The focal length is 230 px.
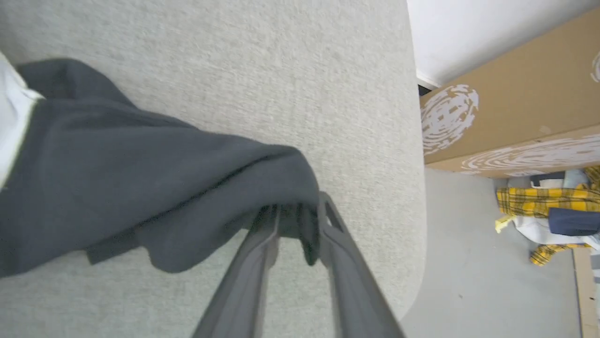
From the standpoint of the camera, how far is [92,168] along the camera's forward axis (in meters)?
0.095

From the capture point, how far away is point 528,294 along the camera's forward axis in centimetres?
84.3

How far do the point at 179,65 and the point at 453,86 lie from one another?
0.733 metres

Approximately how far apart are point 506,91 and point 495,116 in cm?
5.9

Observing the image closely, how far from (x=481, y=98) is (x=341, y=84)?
1.886 ft

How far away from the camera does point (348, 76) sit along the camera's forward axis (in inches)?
8.19

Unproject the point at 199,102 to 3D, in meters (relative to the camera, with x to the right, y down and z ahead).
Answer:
(-0.061, -0.041, 0.143)

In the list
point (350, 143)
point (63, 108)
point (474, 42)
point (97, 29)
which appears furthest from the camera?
point (474, 42)

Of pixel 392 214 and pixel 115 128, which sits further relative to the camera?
pixel 392 214

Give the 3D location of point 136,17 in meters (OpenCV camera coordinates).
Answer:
(-0.096, -0.090, 0.132)

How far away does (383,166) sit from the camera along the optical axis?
21.1 cm

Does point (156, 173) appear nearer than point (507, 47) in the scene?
Yes

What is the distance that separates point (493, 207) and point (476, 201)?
0.107 m

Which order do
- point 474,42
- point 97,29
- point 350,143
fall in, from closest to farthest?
point 97,29
point 350,143
point 474,42

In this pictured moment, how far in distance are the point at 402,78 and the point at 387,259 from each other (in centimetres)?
19.1

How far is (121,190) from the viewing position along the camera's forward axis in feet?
0.318

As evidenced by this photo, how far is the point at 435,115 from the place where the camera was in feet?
2.284

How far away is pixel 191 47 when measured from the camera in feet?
0.474

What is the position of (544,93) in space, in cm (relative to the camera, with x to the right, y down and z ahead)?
(51.4, -15.7, 45.7)

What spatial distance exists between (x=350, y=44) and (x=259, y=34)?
0.093 metres

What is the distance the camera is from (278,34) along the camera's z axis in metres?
0.178

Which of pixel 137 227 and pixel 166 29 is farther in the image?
pixel 166 29

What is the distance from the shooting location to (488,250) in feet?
2.621
